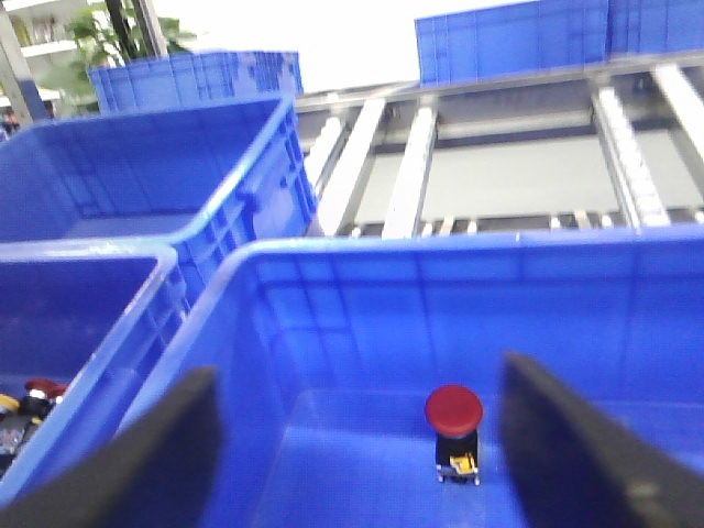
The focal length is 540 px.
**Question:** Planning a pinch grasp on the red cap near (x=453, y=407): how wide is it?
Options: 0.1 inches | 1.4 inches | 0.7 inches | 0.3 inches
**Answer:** 1.4 inches

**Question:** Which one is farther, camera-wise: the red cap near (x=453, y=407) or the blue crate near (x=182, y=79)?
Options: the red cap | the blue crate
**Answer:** the blue crate

